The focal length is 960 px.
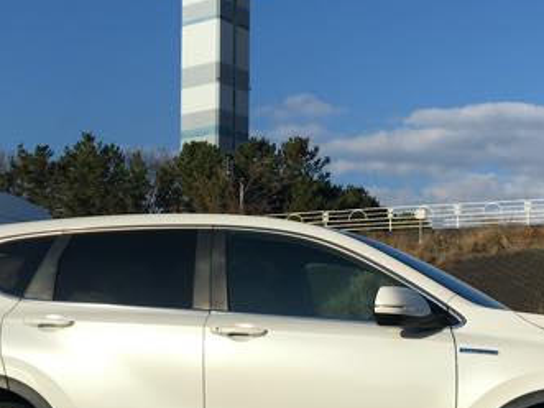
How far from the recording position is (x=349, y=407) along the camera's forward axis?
4.61m

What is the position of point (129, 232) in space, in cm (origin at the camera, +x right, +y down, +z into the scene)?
(-80, 16, 542)

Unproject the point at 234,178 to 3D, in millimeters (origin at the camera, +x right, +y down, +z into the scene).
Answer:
(-2270, -1499, 58738)

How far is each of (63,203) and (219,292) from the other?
199ft

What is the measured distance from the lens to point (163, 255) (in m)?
5.27

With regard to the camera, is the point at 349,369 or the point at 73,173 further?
the point at 73,173

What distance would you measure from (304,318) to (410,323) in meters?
0.56

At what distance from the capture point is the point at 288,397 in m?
4.70

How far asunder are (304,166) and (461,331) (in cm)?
5660

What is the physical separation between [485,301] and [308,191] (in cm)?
5292

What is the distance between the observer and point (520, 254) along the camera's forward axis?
3389 cm

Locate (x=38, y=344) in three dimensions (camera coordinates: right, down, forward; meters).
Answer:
(-1.24, 0.75, 5.15)

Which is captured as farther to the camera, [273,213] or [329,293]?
[273,213]

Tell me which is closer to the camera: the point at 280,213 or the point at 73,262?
the point at 73,262

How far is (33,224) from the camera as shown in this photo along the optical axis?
5670 millimetres

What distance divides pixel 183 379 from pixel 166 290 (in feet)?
1.72

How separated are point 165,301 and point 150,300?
86 mm

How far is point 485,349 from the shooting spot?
4.58 meters

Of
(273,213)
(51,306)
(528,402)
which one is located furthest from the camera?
(273,213)

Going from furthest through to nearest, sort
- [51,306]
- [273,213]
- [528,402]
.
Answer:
[273,213] → [51,306] → [528,402]

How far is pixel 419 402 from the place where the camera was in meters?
4.54

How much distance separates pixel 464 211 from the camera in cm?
4018

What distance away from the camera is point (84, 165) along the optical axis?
63.5m
